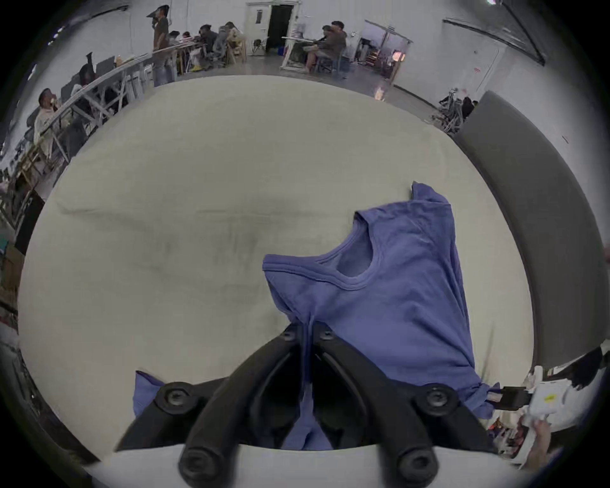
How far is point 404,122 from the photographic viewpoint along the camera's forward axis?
2.078 ft

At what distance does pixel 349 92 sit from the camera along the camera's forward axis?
688 mm

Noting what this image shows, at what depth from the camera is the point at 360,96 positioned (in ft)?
2.254

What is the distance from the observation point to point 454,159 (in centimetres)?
59.3

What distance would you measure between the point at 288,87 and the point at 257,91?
160 mm

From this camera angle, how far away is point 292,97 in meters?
0.506

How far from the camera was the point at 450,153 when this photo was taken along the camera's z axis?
0.619 m

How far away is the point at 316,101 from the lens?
0.522 m

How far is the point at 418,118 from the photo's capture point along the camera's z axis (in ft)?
2.546

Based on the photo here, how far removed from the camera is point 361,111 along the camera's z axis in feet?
1.819

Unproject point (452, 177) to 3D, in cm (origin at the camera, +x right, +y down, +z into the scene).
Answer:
(53.3, -24.5, 48.3)

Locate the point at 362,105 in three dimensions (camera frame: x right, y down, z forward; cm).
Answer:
(25.0, -60.5, 60.8)

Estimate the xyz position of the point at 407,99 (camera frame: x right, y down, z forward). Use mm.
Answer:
(2966, -4237, 3582)
